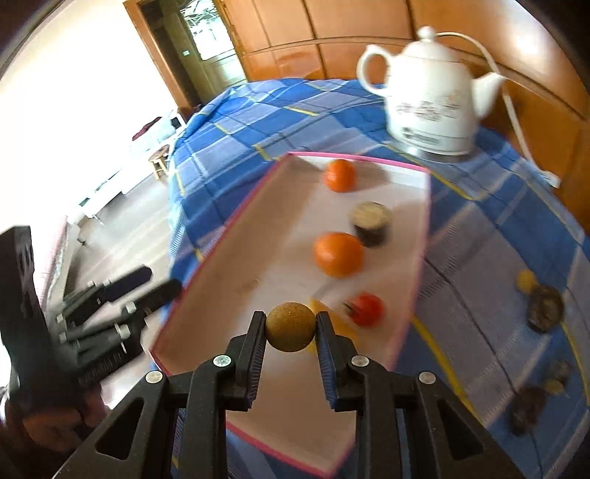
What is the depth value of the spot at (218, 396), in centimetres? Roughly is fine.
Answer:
6 centimetres from the camera.
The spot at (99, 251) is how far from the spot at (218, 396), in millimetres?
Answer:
Roughly 2182 millimetres.
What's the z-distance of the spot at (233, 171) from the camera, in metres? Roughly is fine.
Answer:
It's roughly 0.34 metres from the lens.
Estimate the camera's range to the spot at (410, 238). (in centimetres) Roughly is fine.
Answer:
I'd say 19 centimetres.
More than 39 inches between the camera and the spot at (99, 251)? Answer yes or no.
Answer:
Yes
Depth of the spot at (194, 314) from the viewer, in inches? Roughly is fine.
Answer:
8 inches.
